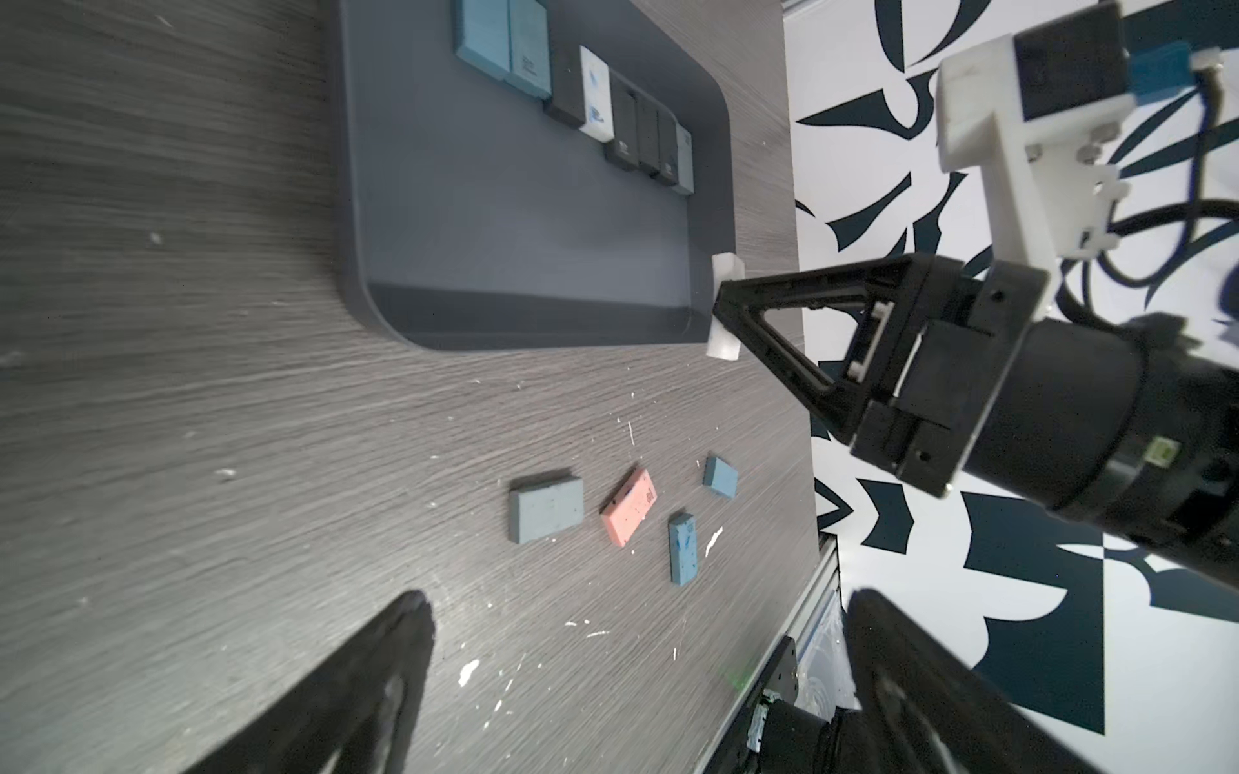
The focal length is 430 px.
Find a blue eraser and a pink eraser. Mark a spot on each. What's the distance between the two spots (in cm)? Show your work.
Blue eraser: pixel (681, 527), depth ≈ 33.5 cm
Pink eraser: pixel (626, 511), depth ≈ 28.4 cm
Difference across the image ≈ 5.0 cm
Depth difference = 33.5 - 28.4 = 5.1 cm
Total distance = √(difference across the image² + depth difference²) = √(5.0² + 5.1²) = 7.1 cm
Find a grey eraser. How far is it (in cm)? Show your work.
Position in the image: (548, 506)
Opposite edges: (540, 485), (551, 534)
Span in the image = √((551 - 540)² + (534 - 485)²) = 50 px
True span ≈ 2.7 cm
Depth = focal length × true span / span in the image = 430 × 2.7 / 50 = 23.2 cm
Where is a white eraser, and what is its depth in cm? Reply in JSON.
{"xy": [595, 73], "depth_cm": 26.4}
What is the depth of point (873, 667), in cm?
8.4
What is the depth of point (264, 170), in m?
0.150
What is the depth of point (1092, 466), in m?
0.123
